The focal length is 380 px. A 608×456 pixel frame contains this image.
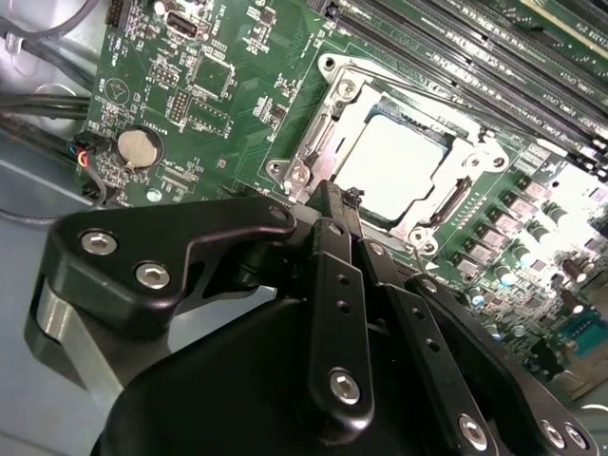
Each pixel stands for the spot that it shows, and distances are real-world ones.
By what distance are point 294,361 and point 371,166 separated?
4.94 inches

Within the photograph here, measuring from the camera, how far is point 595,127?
16.7 cm

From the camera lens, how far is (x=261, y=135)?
0.607 ft

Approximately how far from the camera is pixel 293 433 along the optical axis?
6.0cm

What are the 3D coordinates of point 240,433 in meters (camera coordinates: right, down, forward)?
(-0.009, 0.032, 0.057)

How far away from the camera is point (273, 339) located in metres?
0.076

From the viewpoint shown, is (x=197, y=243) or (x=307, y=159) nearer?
(x=197, y=243)

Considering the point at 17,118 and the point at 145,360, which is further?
the point at 17,118

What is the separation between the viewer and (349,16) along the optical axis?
154mm

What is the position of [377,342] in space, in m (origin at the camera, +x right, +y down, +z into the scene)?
(0.018, 0.027, 0.088)

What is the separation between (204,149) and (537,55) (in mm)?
156

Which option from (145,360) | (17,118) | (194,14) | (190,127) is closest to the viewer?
(145,360)

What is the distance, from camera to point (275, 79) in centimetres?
17.2

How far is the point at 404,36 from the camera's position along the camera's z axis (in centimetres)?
15.7

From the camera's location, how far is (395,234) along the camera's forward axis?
19.6 cm

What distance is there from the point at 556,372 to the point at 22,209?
29.5 centimetres

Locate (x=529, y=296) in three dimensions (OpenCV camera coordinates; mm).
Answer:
(132, 41, 217)

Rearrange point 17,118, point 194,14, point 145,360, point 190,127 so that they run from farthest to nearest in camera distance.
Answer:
point 17,118 > point 190,127 > point 194,14 > point 145,360

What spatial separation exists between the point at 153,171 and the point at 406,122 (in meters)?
0.131

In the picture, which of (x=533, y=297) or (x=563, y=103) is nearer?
(x=563, y=103)

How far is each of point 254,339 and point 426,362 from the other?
0.036 m

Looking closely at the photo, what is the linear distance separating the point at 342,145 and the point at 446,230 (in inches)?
2.93

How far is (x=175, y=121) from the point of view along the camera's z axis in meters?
0.185
